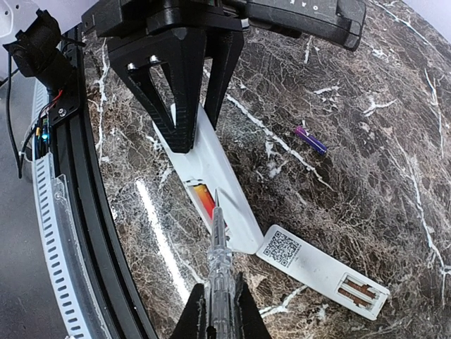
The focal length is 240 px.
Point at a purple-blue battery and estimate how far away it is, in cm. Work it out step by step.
Position in the image: (301, 132)
Opposite edges: (296, 128), (325, 152)
Size in the image = √((325 − 296)² + (152 − 128)²) = 38 px
Real size ≈ 4.2 cm
Distance from the camera = focal length × real size ÷ size in the image = 240 × 4.2 ÷ 38 = 26.5 cm
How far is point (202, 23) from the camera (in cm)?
11.0
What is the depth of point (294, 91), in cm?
29.4
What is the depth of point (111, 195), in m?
0.278
